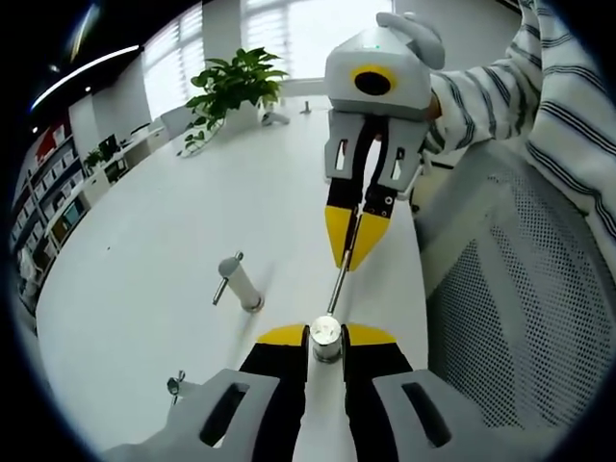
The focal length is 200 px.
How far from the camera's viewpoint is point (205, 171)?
44.2 centimetres

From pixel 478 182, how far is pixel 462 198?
0.033 metres

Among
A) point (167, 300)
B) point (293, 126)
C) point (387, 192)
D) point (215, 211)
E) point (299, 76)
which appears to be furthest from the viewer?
point (299, 76)

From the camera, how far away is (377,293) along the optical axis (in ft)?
0.660

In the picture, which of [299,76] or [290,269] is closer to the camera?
[290,269]

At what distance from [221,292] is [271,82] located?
2.875 feet

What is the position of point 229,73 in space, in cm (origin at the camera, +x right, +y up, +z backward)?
(-35.5, 62.0, -53.5)

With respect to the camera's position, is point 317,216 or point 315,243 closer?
point 315,243

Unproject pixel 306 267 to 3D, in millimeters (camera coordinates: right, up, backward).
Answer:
(-18, -36, -229)

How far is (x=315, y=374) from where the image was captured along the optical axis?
5.72 inches

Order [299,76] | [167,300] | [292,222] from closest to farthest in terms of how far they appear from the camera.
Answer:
[167,300], [292,222], [299,76]

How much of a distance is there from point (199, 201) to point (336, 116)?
1.046ft

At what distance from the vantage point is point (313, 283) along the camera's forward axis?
0.700 feet

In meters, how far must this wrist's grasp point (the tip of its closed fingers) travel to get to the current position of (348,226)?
0.075

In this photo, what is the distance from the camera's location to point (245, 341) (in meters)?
0.167

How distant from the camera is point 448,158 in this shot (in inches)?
73.35

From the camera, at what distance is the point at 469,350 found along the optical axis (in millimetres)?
136

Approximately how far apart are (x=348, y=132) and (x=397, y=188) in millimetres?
59

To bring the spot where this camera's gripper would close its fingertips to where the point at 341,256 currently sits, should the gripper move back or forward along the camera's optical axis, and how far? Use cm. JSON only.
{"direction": "forward", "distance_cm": 3.7}

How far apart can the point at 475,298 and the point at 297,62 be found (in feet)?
8.350

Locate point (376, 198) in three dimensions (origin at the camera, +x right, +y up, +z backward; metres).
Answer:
(0.039, 0.026, -0.142)

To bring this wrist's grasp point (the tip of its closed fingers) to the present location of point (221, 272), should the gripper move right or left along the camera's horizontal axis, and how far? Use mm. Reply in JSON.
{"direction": "left", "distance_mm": 84}

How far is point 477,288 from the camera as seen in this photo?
0.166 meters

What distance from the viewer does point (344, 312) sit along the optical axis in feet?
0.618

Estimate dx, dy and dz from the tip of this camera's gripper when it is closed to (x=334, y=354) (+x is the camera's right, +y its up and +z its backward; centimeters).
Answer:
(0.7, -3.8, -2.9)

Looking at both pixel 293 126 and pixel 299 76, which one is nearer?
pixel 293 126

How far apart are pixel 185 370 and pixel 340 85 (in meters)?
0.280
